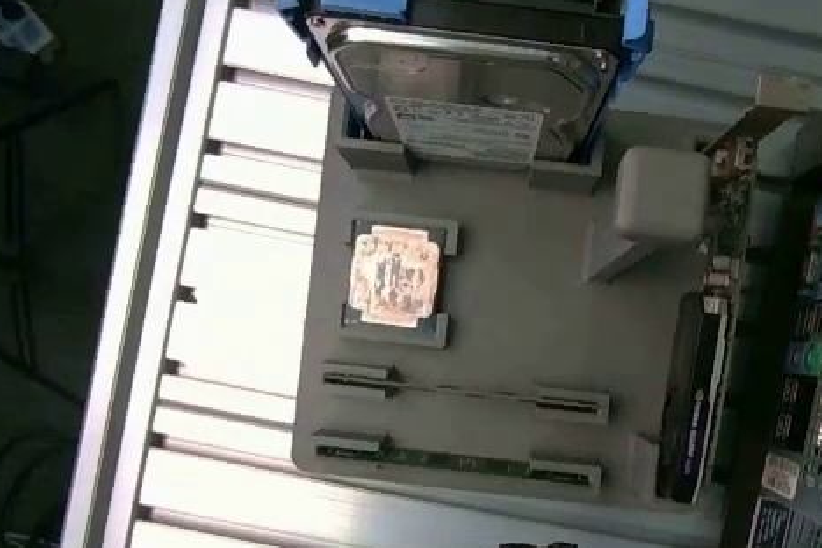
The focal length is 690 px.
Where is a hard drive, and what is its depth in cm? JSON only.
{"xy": [455, 65], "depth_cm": 22.9}
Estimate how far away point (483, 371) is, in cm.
36.0
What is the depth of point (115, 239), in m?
1.15
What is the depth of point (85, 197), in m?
1.14
